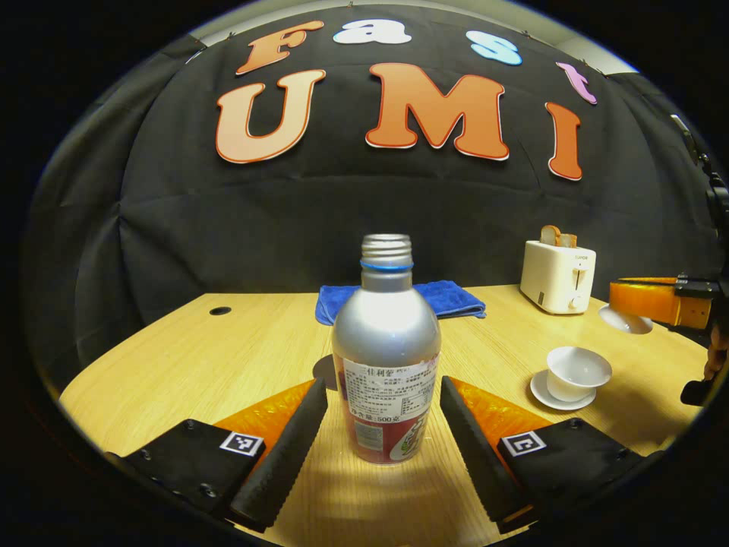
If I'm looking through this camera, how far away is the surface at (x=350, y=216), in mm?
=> 505 millimetres
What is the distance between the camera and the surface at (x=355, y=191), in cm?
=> 48.7 centimetres
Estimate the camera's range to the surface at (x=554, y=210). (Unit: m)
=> 0.477 metres
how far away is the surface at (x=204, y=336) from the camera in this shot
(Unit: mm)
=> 358 millimetres
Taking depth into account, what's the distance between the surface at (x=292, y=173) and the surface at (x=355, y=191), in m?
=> 0.145 metres
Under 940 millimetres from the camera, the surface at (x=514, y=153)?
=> yes
